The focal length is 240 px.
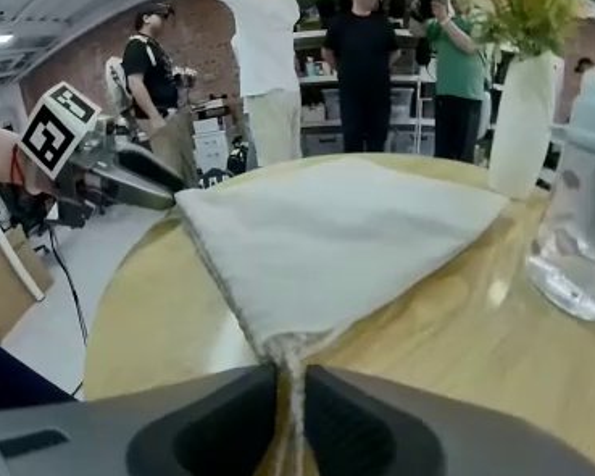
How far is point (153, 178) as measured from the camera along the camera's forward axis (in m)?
0.315

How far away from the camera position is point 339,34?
1.636 metres

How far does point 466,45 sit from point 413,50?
3.032ft

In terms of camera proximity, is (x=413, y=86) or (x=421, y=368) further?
(x=413, y=86)

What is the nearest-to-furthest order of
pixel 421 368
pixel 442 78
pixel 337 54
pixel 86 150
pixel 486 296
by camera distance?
pixel 421 368
pixel 486 296
pixel 86 150
pixel 442 78
pixel 337 54

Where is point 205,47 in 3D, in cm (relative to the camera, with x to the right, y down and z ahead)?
(-113.1, -236.6, 247.7)

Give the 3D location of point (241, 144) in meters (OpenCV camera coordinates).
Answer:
(-0.633, -1.056, 2.608)

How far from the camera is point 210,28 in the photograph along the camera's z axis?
2.353 m

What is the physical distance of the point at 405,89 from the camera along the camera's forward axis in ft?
6.822

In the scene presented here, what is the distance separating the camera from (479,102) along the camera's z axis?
4.439 feet

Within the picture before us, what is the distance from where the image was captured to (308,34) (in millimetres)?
1877

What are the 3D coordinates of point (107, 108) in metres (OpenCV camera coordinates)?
(-2.864, -1.971, 2.883)

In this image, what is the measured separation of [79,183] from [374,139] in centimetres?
227.3

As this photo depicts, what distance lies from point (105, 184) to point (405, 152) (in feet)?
9.247

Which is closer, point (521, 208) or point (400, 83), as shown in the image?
point (521, 208)

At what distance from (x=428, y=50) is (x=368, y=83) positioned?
830mm

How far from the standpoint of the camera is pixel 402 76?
2.041 meters

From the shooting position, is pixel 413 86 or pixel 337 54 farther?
pixel 413 86

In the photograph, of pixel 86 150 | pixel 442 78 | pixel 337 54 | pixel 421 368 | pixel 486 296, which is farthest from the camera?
pixel 337 54

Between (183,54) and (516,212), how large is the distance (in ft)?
12.023

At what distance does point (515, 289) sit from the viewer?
162 mm

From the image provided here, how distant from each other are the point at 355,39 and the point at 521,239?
213.6 centimetres

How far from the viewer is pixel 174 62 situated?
2560 mm
